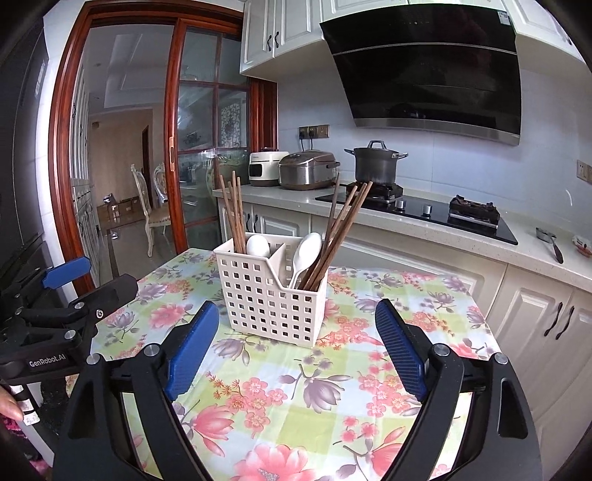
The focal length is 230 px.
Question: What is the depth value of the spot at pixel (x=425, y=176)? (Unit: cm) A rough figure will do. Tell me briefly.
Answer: Estimated at 104 cm.

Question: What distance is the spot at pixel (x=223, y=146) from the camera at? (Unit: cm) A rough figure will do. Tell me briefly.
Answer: Somewhere near 151 cm.

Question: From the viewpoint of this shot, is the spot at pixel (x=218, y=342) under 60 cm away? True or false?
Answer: True.

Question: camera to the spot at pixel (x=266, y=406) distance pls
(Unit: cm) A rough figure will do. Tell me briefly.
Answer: It's 22 cm away.

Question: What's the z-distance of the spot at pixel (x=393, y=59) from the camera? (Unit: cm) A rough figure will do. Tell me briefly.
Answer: I'd estimate 70 cm.

